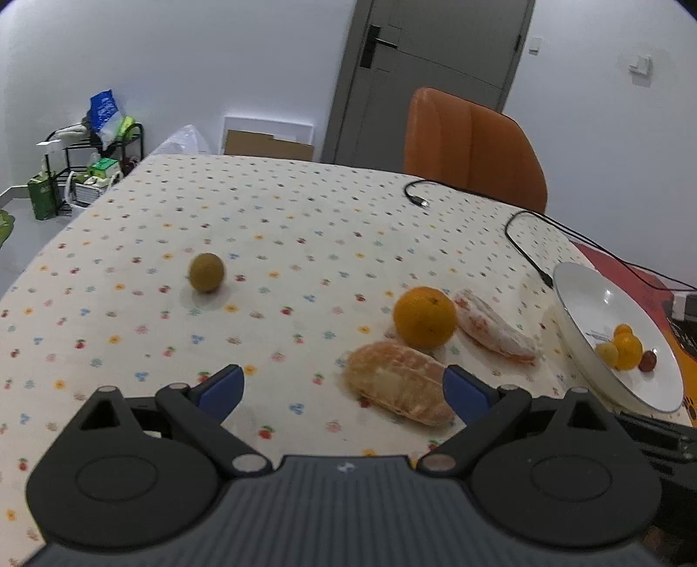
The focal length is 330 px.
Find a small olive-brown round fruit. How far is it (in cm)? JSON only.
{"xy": [206, 272], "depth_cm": 19.9}
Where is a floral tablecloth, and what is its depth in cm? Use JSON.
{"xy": [304, 244], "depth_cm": 27.7}
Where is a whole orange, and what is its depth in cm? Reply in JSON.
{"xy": [424, 317], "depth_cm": 19.5}
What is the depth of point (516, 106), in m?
1.290
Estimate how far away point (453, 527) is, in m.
0.041
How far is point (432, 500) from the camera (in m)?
0.048
